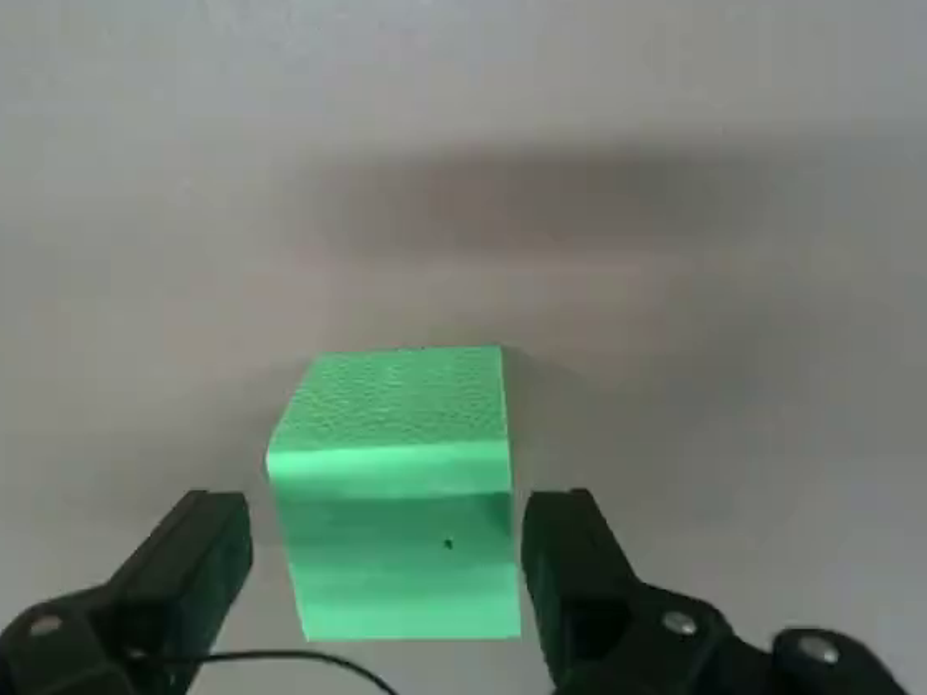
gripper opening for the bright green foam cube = 6.0 centimeters.
